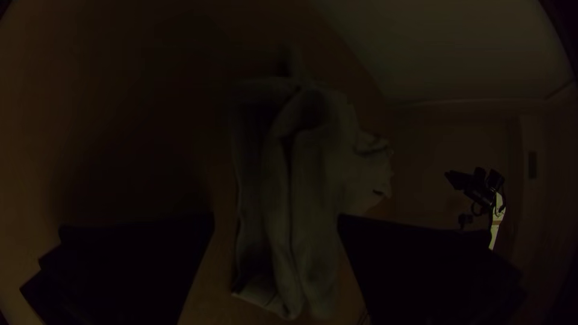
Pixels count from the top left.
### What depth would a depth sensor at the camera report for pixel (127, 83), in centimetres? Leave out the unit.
8.9

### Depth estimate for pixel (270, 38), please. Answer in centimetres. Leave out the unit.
18.8

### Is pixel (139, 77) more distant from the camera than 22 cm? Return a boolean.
False

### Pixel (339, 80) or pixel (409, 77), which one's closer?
pixel (339, 80)

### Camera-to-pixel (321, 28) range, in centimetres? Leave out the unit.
31.1

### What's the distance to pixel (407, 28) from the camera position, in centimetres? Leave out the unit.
35.1

